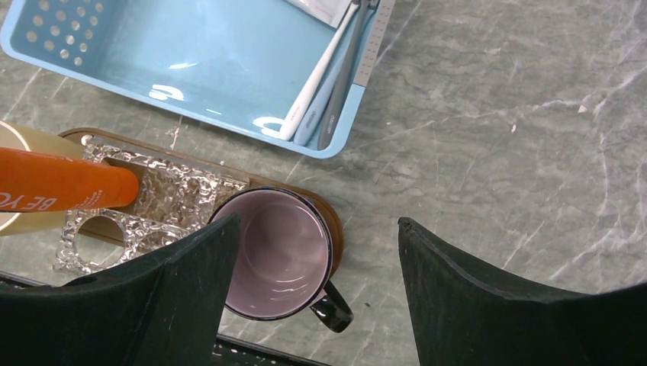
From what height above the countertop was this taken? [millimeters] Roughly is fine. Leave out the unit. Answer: 338
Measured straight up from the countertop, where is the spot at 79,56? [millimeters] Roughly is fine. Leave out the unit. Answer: 25
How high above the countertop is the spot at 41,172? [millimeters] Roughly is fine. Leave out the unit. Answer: 180
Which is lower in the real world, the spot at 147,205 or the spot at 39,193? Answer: spot at 147,205
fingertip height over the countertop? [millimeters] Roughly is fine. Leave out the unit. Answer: 188
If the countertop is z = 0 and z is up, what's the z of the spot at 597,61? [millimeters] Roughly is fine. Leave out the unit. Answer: 0
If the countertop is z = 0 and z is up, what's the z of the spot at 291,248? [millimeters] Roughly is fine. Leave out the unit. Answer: 34
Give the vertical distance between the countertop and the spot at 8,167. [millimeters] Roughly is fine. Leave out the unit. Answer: 196
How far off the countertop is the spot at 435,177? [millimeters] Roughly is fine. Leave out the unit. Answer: 0
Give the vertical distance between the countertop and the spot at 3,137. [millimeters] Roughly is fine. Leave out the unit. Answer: 112
